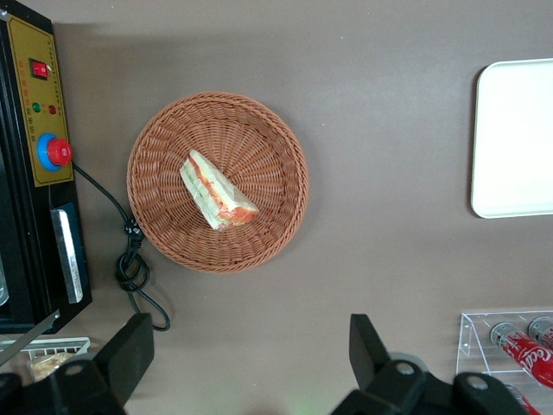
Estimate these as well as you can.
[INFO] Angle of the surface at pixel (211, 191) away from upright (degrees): 48
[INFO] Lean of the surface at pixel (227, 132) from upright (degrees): 86
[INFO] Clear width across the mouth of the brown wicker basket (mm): 274
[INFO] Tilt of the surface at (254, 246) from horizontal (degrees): 50
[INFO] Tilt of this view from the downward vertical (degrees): 11
